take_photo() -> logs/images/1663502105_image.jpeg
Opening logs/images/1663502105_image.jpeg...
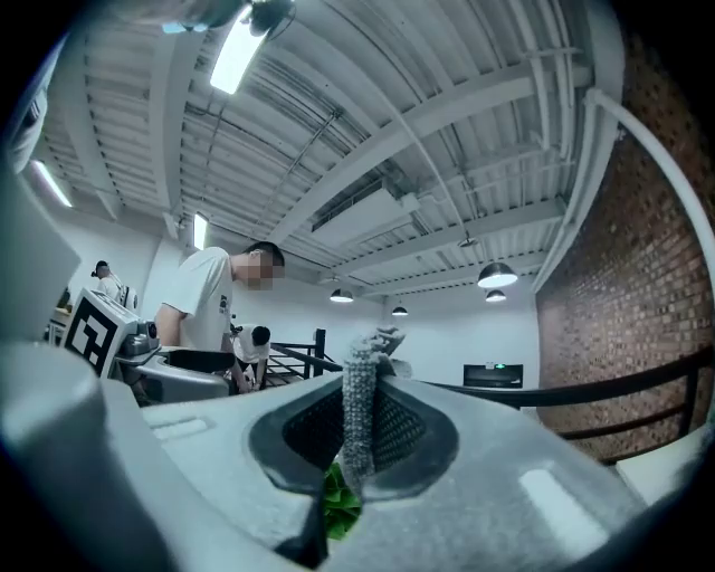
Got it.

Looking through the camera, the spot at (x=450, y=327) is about 5.0 m away.
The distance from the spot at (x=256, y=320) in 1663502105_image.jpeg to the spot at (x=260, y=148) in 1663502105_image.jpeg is 3.5 m.
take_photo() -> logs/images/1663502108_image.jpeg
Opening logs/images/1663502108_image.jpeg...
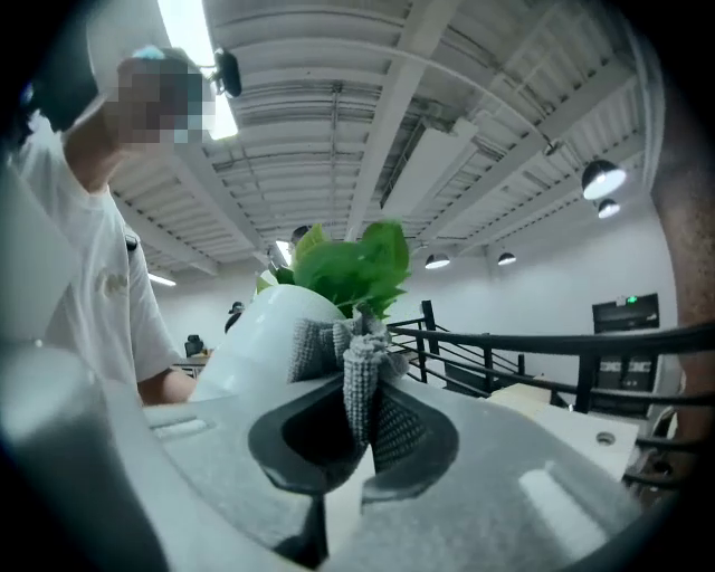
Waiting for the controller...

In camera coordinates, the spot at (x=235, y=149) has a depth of 1.2 m.
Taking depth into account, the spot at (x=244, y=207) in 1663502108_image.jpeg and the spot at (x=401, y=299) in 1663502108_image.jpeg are 4.0 m apart.
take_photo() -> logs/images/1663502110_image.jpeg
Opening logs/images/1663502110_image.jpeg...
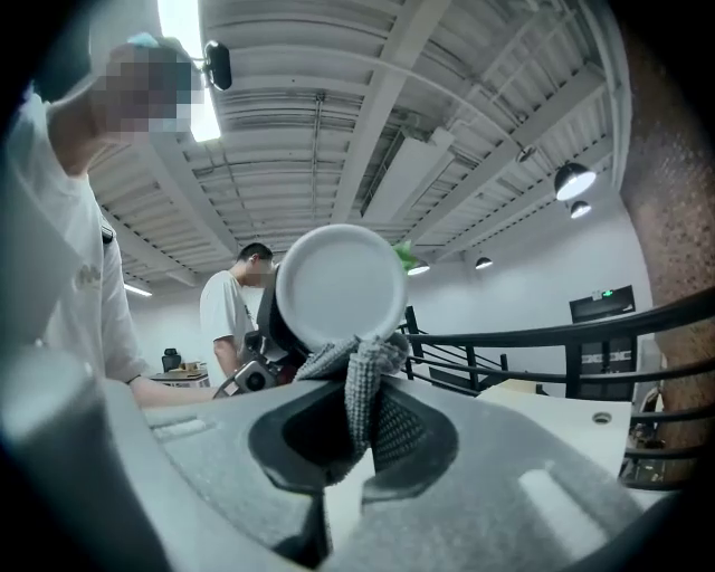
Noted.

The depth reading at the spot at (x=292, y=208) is 2.4 m.
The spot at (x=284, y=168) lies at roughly 1.6 m from the camera.
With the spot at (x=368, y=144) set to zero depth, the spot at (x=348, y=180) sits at 0.5 m.
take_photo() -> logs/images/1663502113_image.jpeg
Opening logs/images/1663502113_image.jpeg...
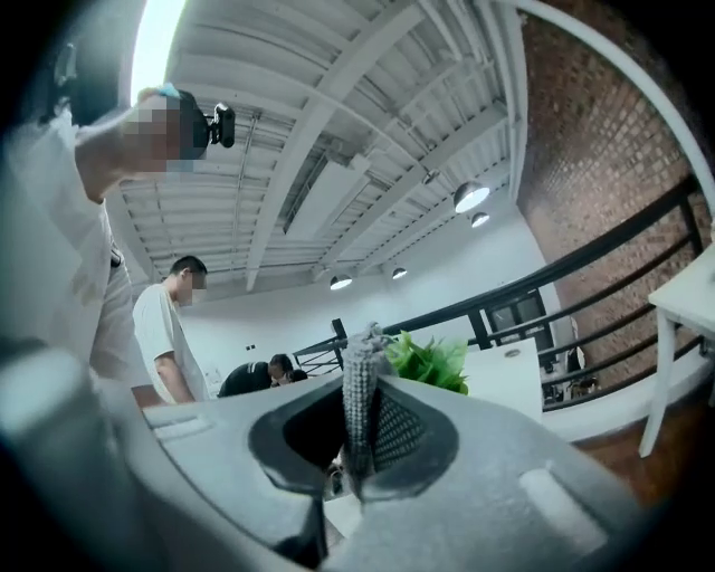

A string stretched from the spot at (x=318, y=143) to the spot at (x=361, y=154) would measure 0.5 m.
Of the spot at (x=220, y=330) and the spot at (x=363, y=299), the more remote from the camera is the spot at (x=363, y=299).
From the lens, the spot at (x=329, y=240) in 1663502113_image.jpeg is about 3.8 m away.
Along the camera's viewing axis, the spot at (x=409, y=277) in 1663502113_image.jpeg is 6.2 m out.
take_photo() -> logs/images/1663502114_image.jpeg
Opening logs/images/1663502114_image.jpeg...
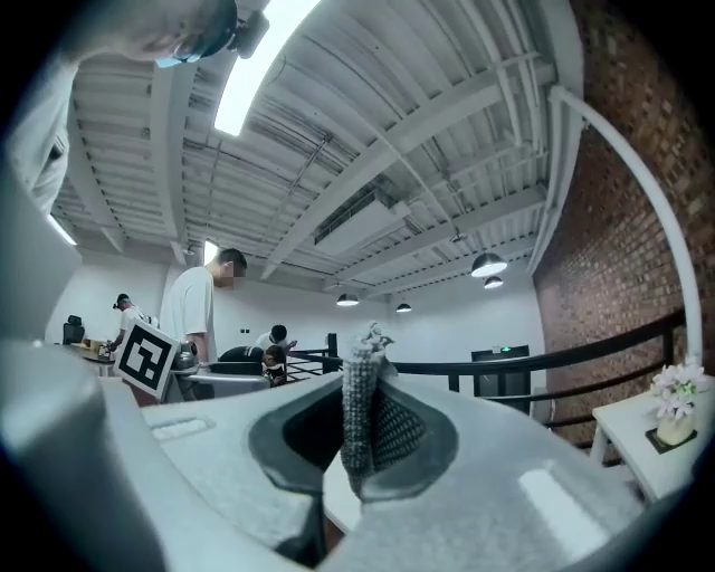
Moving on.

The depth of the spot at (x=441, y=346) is 5.3 m.
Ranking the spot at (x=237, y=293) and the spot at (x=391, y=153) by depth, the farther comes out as the spot at (x=237, y=293).
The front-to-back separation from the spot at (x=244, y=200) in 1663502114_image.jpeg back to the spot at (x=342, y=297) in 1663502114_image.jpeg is 1.9 m.
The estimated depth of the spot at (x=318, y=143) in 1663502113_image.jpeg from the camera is 1.5 m.
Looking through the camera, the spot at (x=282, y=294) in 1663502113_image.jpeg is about 4.2 m away.
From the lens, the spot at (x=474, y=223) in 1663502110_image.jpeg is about 3.8 m away.
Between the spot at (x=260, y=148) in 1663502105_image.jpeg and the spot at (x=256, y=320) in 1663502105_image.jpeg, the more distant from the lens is the spot at (x=256, y=320) in 1663502105_image.jpeg.
